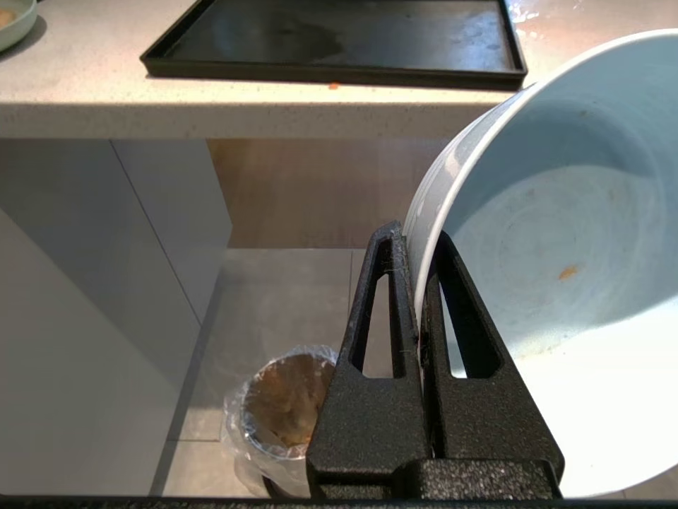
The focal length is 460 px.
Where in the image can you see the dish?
(623, 248)

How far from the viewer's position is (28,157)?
0.593 m

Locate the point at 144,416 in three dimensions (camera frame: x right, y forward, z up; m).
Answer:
(-0.369, 0.888, -0.309)

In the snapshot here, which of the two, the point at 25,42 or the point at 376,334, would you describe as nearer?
the point at 25,42

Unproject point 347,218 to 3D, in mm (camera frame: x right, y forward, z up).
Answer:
(28, 1544, 119)

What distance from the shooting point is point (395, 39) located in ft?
1.672

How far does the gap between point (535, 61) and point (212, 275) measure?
3.153 ft

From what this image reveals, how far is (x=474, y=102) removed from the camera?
0.416 metres

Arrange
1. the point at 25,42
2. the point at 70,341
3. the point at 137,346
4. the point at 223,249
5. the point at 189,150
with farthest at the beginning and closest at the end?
the point at 223,249 > the point at 189,150 > the point at 137,346 > the point at 70,341 > the point at 25,42

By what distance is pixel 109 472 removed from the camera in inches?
30.45

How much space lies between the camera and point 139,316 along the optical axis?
86.3cm

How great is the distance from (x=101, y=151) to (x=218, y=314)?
656mm

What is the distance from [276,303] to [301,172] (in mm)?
598

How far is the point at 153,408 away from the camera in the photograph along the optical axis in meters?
0.926

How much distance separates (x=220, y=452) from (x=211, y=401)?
0.439 feet

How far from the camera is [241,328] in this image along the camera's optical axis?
127.0cm

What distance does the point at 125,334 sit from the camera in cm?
82.1

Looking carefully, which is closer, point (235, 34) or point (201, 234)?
point (235, 34)
